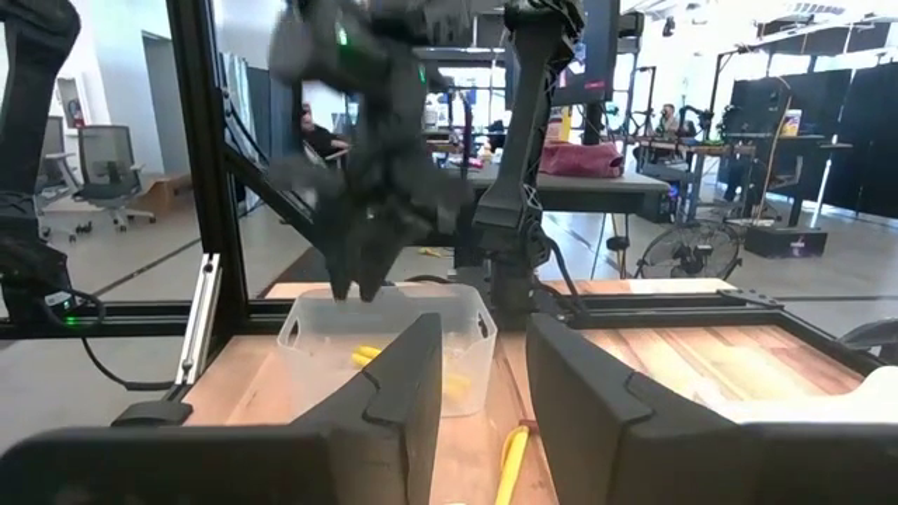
Question: The gripper should point straight at the yellow marker at pixel (515, 442). How far must it move in each in-plane direction?
Answer: right by 1.9 in and down by 8.9 in

Question: what's the forward distance to the yellow marker at pixel (515, 442) from the fingertips along the approach axis
Answer: ~8.2 in

